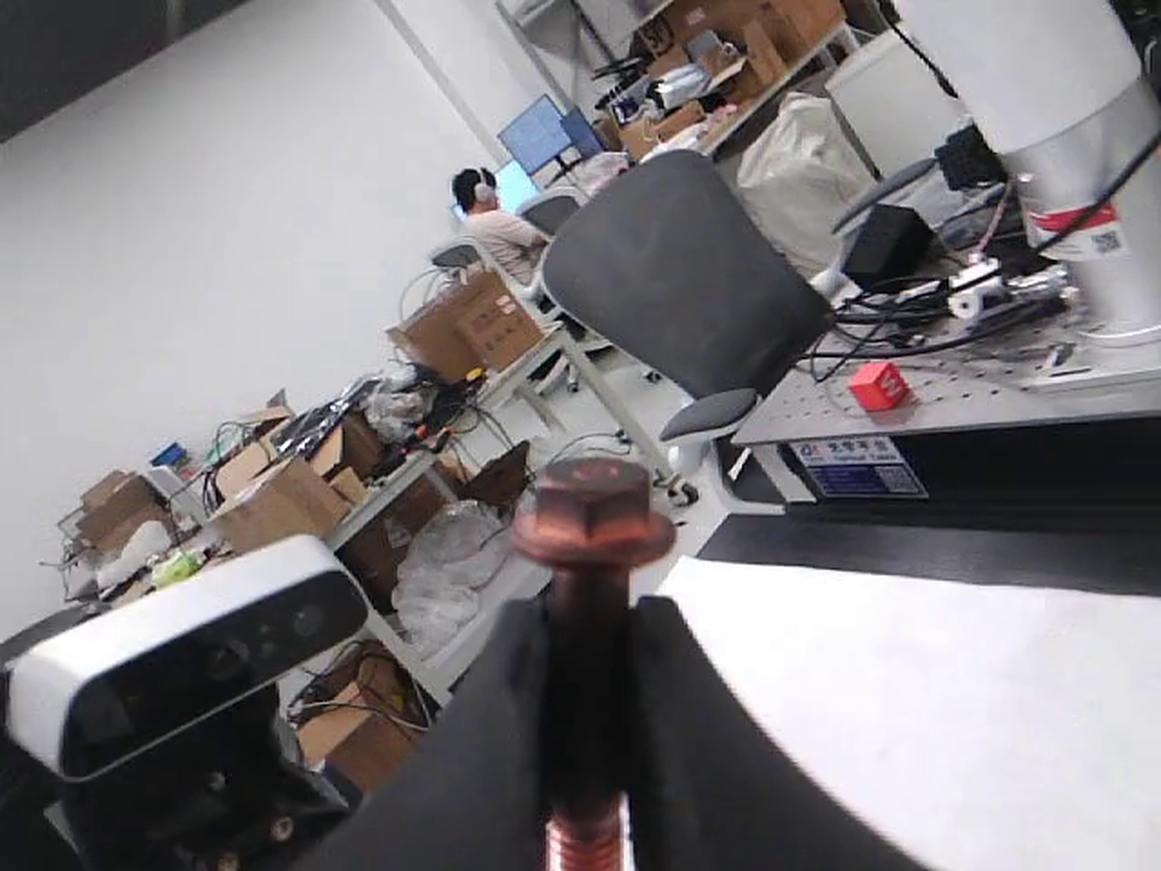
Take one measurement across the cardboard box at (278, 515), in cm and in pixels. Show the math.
Actual span ≈ 28.1 cm
Edge pixels: (234, 550), (325, 481)
Apparent span = √((325 - 234)² + (550 - 481)²) = 114 px
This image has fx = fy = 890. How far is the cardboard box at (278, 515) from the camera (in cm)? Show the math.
Distance from the camera = focal length × actual span / apparent span = 890 × 28.1 / 114 = 219.4 cm
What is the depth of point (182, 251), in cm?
390.4
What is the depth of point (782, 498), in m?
0.937
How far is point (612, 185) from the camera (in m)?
1.684
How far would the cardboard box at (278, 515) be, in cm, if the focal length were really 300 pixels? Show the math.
Distance from the camera = focal length × actual span / apparent span = 300 × 28.1 / 114 = 73.9 cm
